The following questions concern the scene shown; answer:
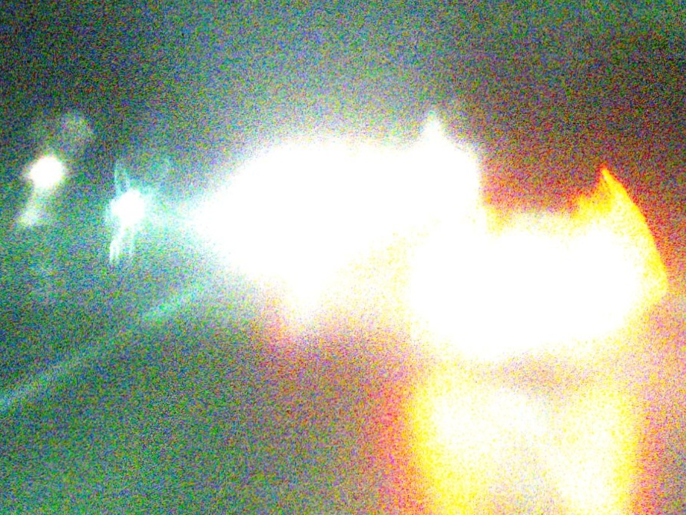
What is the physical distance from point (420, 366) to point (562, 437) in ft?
4.25

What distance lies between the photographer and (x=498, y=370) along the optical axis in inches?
845

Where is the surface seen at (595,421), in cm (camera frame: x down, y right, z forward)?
(133, 207, 2150)

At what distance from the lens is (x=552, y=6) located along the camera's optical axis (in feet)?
153

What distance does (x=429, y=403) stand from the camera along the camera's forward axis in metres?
21.5

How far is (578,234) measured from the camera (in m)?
21.6

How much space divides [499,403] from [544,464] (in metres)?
0.61

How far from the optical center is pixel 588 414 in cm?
2145

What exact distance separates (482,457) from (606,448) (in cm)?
102

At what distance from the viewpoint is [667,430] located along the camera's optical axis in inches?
847

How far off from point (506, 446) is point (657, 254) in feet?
6.54

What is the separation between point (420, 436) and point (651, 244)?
8.04 ft

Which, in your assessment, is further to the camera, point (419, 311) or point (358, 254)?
point (358, 254)

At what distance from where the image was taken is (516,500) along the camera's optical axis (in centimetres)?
2153

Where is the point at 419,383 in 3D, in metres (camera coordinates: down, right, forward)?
(1.02, 0.63, 21.55)

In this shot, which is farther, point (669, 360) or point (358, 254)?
point (358, 254)

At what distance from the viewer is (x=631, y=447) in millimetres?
21635

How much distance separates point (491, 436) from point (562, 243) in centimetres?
169

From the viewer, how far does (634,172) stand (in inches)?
846

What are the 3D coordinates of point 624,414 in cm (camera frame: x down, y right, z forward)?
(128, 230, 2150)
